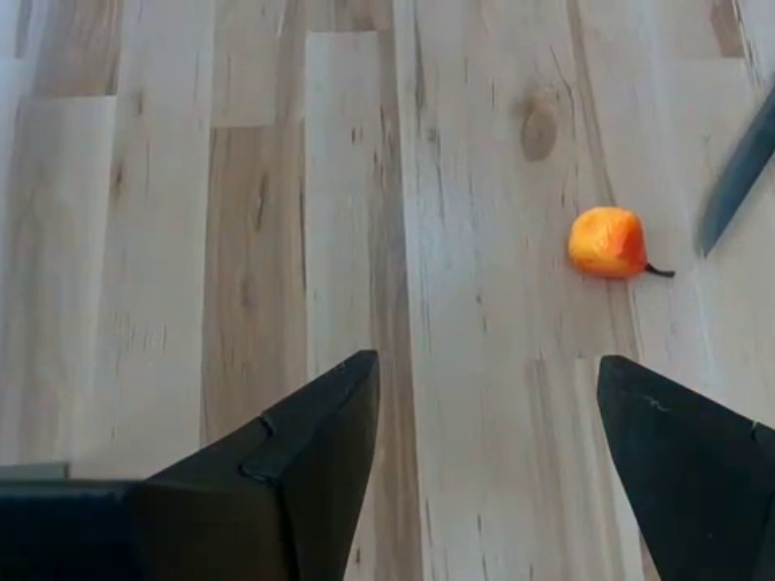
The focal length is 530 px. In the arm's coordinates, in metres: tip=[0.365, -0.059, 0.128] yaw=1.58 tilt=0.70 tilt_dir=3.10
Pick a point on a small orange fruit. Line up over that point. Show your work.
Small orange fruit: at (607, 234)
Spot straight below the gripper: (458, 436)
Offset right in the image ≈ 0.060 m
Offset up in the image ≈ 0.077 m
Image right, in the arm's axes = (cos(yaw), sin(yaw)) = (cos(1.58), sin(1.58)) = (-0.009, 1.000)
Image up, in the arm's axes = (-sin(yaw), cos(yaw)) = (-1.000, -0.009)
Move = offset right · image right + offset up · image up = 0.060 · (-0.009, 1.000) + 0.077 · (-1.000, -0.009) = (-0.078, 0.059) m
Goal = tip + move = (0.365, -0.059) + (-0.078, 0.059) = (0.287, 0.000) m
Length of the move = √((-0.078)² + 0.059²) = 0.098 m
Lined up to begin with (within 0.02 m)? 0.098 ≥ 0.02, so no
